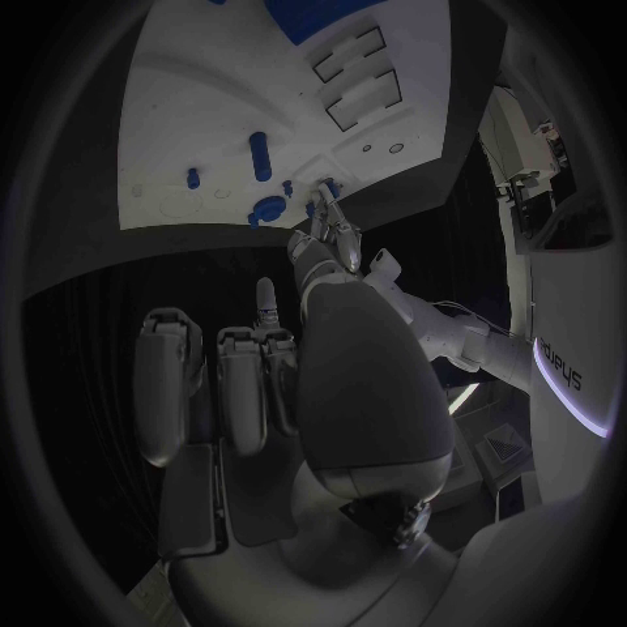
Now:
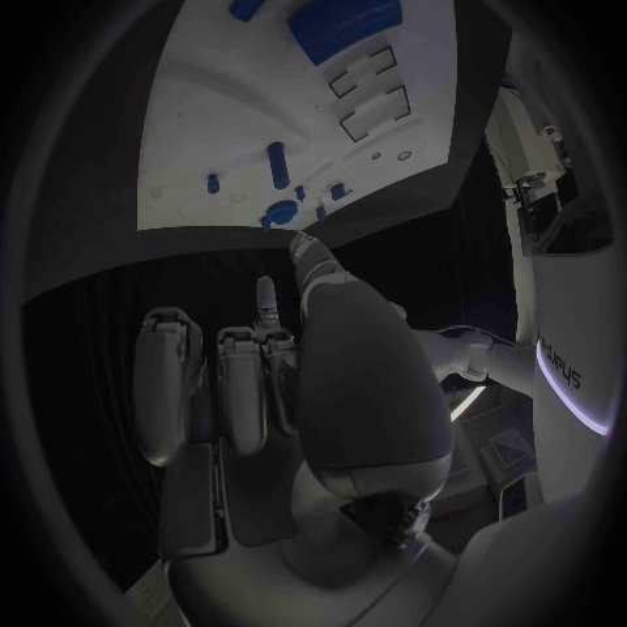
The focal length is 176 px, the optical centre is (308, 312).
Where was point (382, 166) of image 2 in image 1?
[373, 159]
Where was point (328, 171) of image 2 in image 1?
[316, 165]
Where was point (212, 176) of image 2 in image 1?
[192, 171]
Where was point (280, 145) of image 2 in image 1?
[262, 135]
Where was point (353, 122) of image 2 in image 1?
[340, 109]
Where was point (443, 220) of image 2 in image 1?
[436, 218]
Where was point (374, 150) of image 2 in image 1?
[364, 142]
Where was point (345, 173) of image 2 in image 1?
[334, 166]
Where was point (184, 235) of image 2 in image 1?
[170, 234]
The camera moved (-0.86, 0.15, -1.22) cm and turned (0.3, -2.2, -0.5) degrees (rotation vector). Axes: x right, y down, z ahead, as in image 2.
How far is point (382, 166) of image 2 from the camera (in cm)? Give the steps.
Same point in image 1: (373, 159)
Lens distortion: too large to triangulate
Depth ≈ 23.1 cm
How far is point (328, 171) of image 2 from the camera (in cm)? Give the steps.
Same point in image 1: (316, 165)
Lens distortion: too large to triangulate
Depth ≈ 23.3 cm
